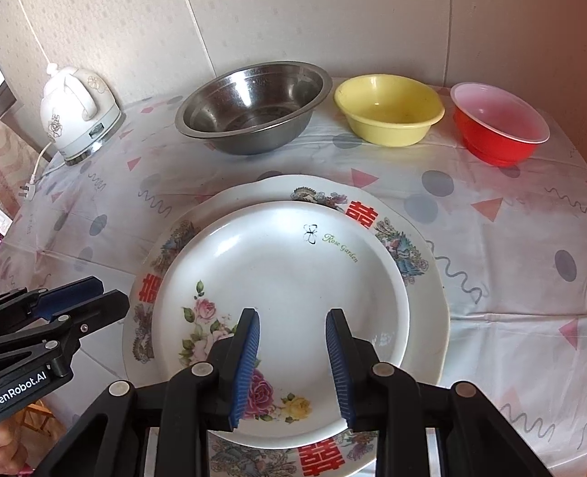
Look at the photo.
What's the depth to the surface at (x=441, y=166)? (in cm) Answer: Looks like 23.5 centimetres.
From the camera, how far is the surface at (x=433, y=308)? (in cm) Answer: That's 13.6 centimetres.
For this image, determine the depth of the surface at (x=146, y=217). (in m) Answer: Maybe 0.264 metres.
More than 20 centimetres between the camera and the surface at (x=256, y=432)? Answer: no
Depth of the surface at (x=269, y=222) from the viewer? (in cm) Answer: Looks like 19.5 centimetres.
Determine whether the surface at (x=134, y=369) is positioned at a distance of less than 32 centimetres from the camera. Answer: yes
